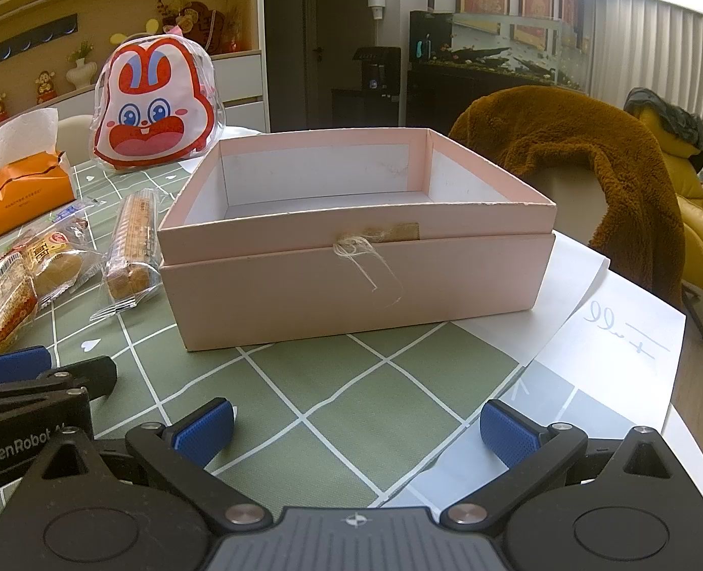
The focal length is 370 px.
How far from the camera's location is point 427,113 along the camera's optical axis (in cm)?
202.0

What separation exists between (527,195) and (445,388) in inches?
4.42

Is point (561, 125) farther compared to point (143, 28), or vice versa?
point (143, 28)

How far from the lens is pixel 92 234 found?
32.5cm

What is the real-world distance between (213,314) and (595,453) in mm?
154

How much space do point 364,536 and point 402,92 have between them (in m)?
2.42

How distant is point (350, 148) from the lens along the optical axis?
0.998 ft

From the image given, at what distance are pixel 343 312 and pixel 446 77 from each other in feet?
6.88

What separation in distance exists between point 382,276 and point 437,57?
7.592ft

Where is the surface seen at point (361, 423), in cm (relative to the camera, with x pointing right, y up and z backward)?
(0.4, -5.4, -14.4)

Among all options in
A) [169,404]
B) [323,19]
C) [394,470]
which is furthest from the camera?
[323,19]

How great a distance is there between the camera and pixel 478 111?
65.9 cm

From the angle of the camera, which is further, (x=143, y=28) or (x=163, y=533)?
(x=143, y=28)

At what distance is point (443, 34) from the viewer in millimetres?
1902

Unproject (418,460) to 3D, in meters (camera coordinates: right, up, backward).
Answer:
(0.025, -0.064, -0.128)

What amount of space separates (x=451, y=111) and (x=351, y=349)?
6.766 feet

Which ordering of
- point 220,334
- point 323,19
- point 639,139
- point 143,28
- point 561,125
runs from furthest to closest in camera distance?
point 323,19, point 143,28, point 561,125, point 639,139, point 220,334

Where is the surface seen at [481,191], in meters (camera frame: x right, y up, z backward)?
(0.087, 0.064, -0.240)

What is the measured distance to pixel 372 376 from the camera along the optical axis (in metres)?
0.17

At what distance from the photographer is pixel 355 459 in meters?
0.13

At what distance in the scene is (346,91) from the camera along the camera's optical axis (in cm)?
219.4

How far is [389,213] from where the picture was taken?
151mm
